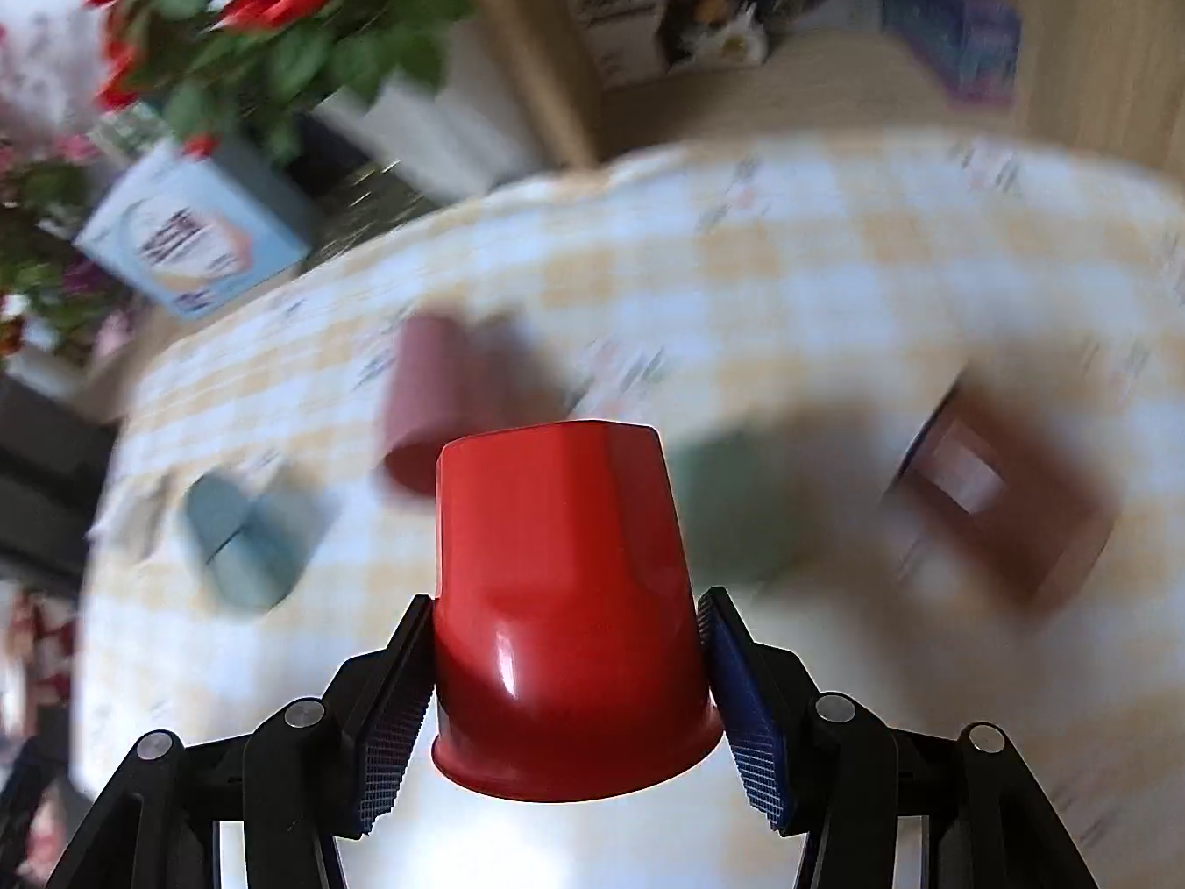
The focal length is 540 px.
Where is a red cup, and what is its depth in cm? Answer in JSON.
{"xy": [567, 651], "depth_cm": 8.8}
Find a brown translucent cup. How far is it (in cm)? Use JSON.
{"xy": [986, 481], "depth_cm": 15.8}
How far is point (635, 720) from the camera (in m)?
0.087
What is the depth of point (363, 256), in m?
0.445
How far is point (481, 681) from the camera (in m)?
0.092
